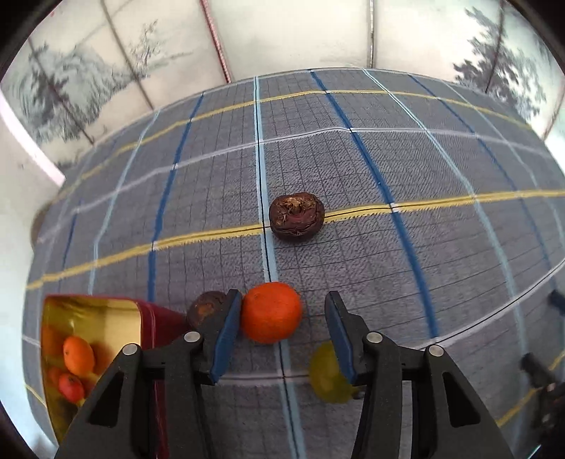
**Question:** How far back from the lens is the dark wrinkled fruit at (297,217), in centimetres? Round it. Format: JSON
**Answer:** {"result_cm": 14}

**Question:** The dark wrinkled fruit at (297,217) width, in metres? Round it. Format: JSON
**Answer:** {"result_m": 0.04}

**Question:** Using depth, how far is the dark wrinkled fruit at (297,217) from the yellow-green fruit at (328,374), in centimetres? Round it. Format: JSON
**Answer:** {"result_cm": 10}

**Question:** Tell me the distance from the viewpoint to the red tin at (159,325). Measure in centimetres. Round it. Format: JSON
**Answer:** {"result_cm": 10}

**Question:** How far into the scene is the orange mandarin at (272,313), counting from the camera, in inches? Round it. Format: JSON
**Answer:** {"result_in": 4}

